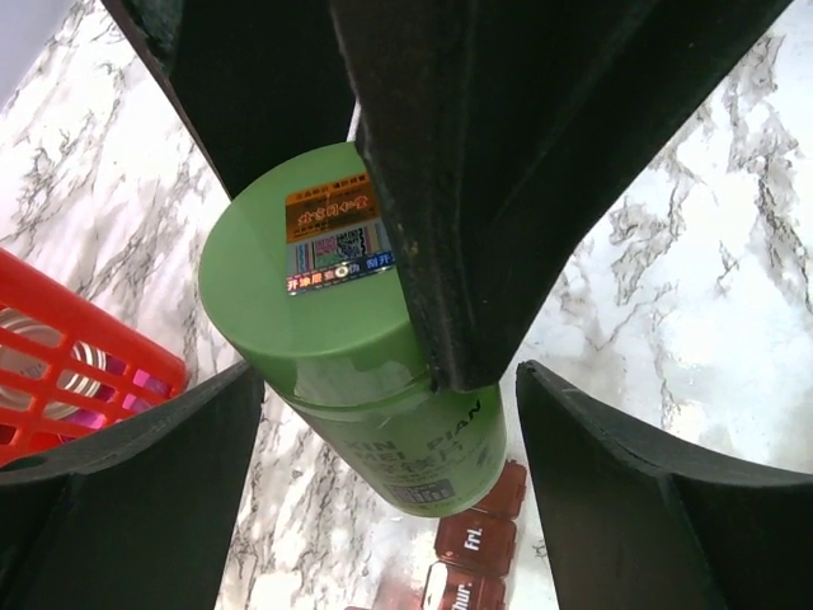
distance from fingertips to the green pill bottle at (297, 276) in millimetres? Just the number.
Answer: 73
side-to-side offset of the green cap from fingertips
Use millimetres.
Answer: left 5
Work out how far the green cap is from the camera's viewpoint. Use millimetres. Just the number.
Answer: 72
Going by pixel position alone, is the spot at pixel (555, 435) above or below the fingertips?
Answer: below
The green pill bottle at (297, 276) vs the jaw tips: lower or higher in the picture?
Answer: higher
